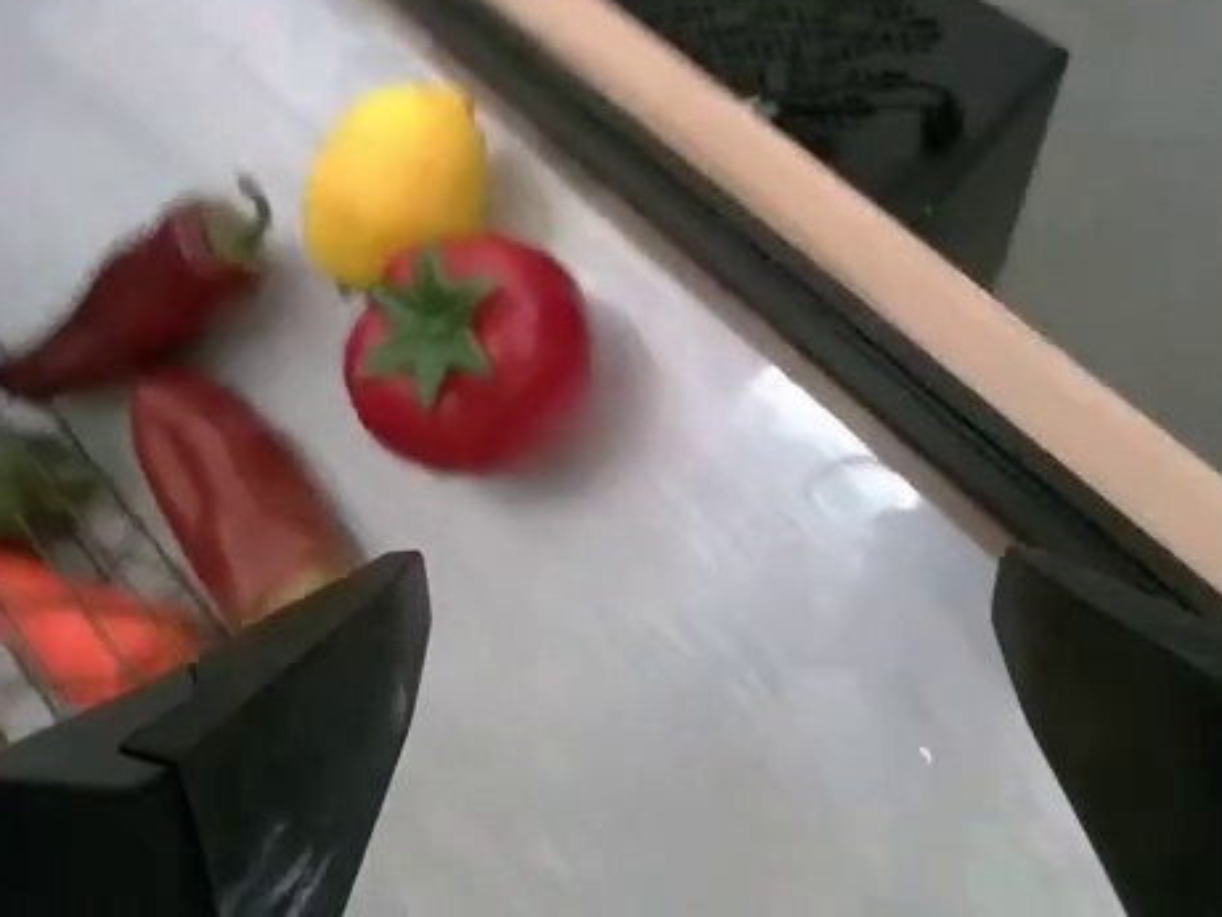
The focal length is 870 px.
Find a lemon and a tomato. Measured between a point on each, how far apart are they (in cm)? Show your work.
Lemon: at (396, 189), depth ≈ 24.8 cm
Tomato: at (467, 345), depth ≈ 21.2 cm
Gap in the image plane ≈ 5.7 cm
Depth gap = 24.8 − 21.2 = 3.6 cm
Total distance = √(gap in the image plane² + depth gap²) = √(5.7² + 3.6²) = 6.7 cm
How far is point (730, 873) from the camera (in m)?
0.238
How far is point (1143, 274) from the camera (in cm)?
99.2
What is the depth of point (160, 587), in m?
0.310
